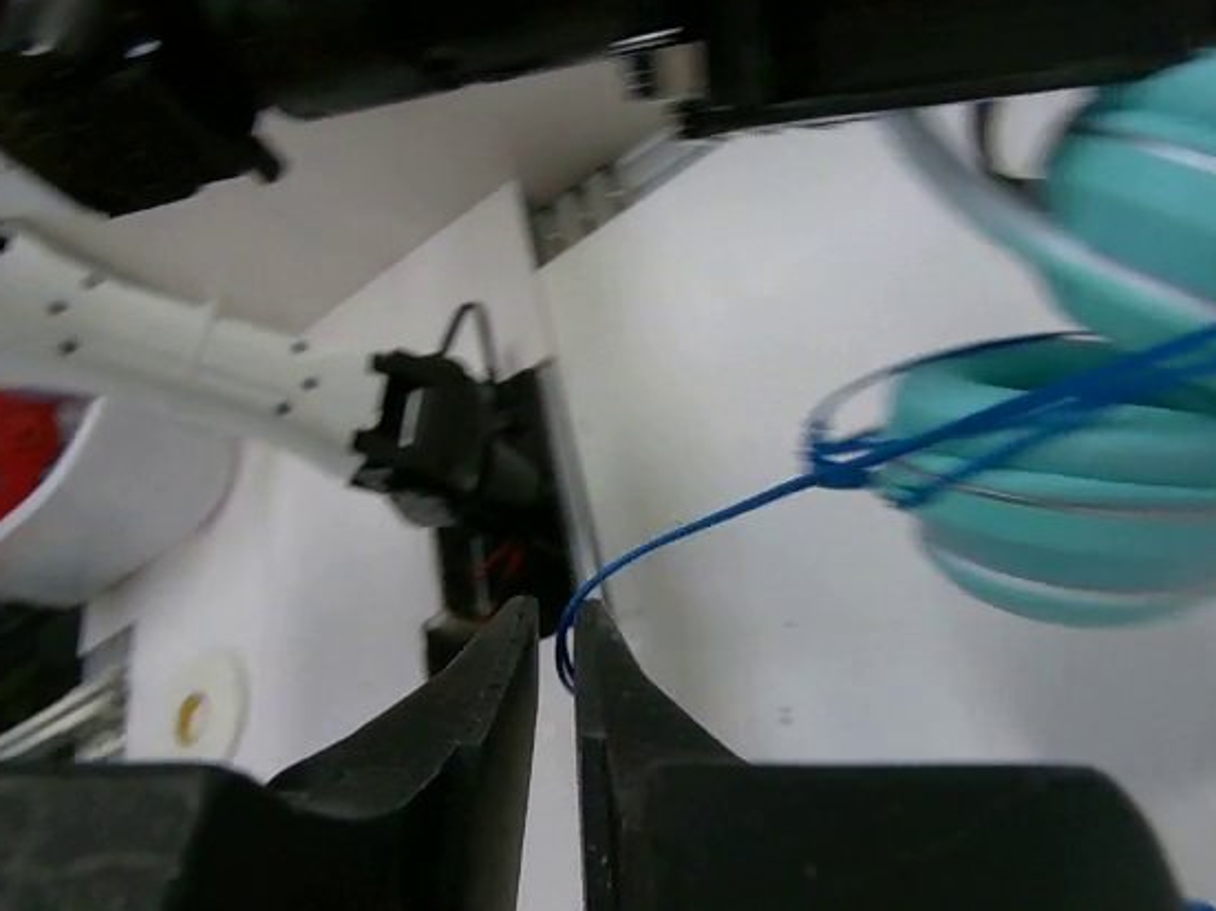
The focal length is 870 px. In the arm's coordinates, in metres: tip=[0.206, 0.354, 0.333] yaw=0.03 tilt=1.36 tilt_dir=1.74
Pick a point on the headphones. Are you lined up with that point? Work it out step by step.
Headphones: pixel (1131, 519)
Spot straight below the gripper: (954, 802)
Error right in the image ≈ 0.088 m
Error up in the image ≈ 0.026 m
Image right, in the arm's axes = (cos(yaw), sin(yaw)) = (cos(0.03), sin(0.03)) = (1.000, 0.030)
Image up, in the arm's axes = (-sin(yaw), cos(yaw)) = (-0.030, 1.000)
Move = error right · image right + error up · image up = 0.088 · (1.000, 0.030) + 0.026 · (-0.030, 1.000) = (0.087, 0.029) m
Target = tip + move = (0.206, 0.354) + (0.087, 0.029) = (0.293, 0.383) m
Length of the move = √(0.087² + 0.029²) = 0.092 m
Lined up (within 0.02 m)? 0.092 ≥ 0.02, so no
